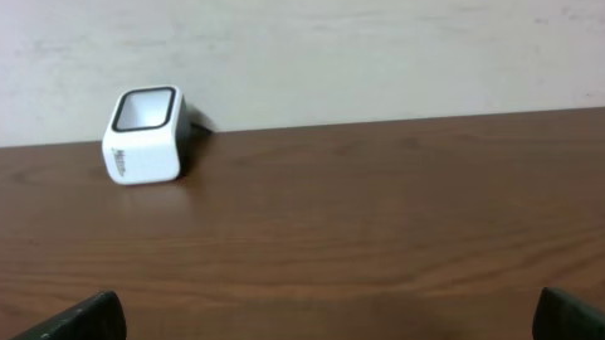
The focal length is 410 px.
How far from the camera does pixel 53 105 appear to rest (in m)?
0.633

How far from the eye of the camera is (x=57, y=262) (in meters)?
0.399

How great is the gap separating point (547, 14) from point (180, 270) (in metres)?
0.560

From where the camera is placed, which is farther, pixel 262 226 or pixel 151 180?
pixel 151 180

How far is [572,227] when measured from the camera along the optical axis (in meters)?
0.366

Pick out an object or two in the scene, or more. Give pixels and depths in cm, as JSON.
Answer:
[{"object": "scanner", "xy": [146, 135], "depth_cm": 49.4}]

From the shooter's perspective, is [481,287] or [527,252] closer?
[481,287]

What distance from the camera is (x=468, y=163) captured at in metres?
0.486

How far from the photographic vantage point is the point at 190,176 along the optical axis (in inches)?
20.60

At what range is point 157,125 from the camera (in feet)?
1.671

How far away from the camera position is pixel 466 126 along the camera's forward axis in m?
0.576

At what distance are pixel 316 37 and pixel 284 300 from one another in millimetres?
376

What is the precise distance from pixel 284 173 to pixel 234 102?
0.561 ft

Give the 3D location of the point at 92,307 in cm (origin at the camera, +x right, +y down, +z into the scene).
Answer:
(-4.4, 2.9, 8.6)

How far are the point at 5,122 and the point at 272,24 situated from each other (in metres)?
0.445

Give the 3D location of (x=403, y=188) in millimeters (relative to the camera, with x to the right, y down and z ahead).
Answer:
(112, 20, 450)

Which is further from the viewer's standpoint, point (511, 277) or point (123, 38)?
point (123, 38)

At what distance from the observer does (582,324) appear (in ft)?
0.248
